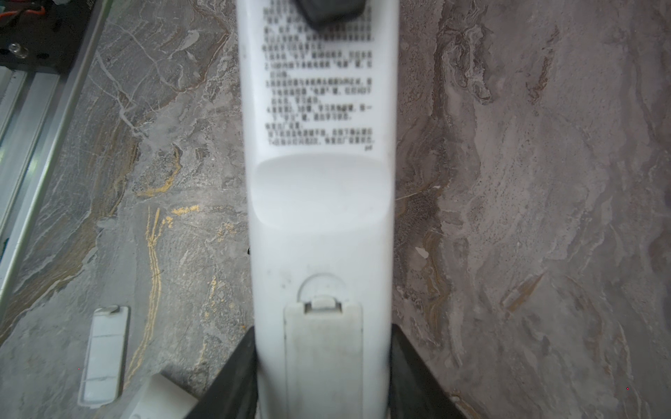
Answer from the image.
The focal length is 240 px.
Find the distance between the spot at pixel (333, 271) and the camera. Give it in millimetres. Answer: Approximately 72 millimeters.
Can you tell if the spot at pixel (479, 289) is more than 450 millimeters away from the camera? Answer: No.
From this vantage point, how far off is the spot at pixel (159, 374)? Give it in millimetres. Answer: Approximately 171 millimeters.
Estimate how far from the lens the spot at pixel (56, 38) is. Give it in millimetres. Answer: Approximately 229 millimeters.
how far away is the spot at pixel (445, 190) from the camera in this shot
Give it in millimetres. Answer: Approximately 227 millimeters.
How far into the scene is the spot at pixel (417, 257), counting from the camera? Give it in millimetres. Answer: Approximately 209 millimeters.
